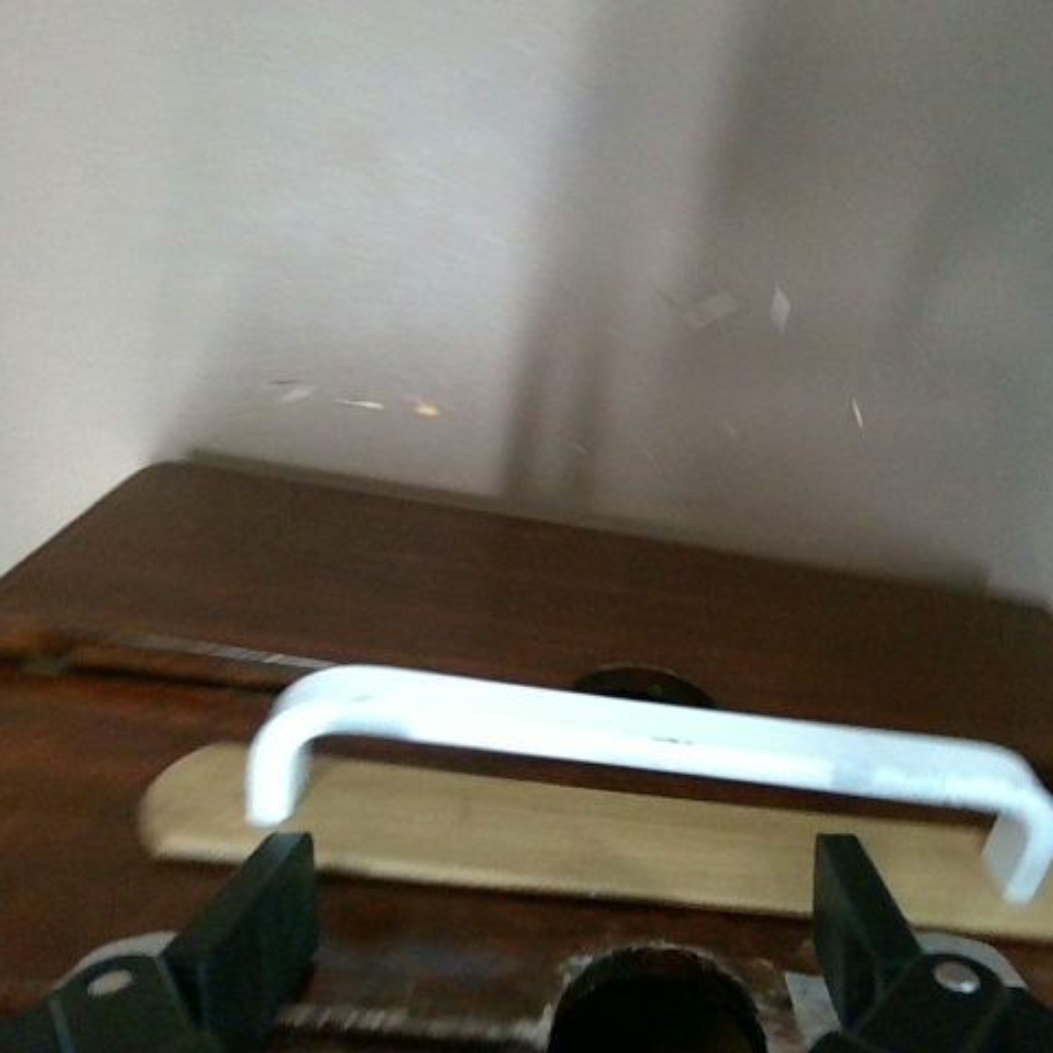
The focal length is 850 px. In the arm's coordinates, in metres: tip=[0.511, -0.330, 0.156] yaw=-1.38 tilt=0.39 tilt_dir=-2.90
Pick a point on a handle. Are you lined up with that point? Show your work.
Handle: pixel (562, 889)
Where the gripper would land: (567, 811)
Gap right in the picture ≈ 0.000 m
Gap up in the picture ≈ -0.005 m
Picture right, in the arm's axes = (cos(yaw), sin(yaw)) = (cos(-1.38), sin(-1.38)) = (0.190, -0.982)
Picture up, in the arm's axes = (-sin(yaw), cos(yaw)) = (0.982, 0.190)
Move = gap right * picture right + gap up * picture up = 0.000 * (0.190, -0.982) + (-0.005) * (0.982, 0.190) = (-0.005, -0.001) m
Goal = tip + move = (0.511, -0.330) + (-0.005, -0.001) = (0.506, -0.331) m
Length of the move = sqrt((-0.005)^2 + (-0.001)^2) = 0.005 m
Lined up (within 0.02 m)? 0.005 < 0.02, so yes
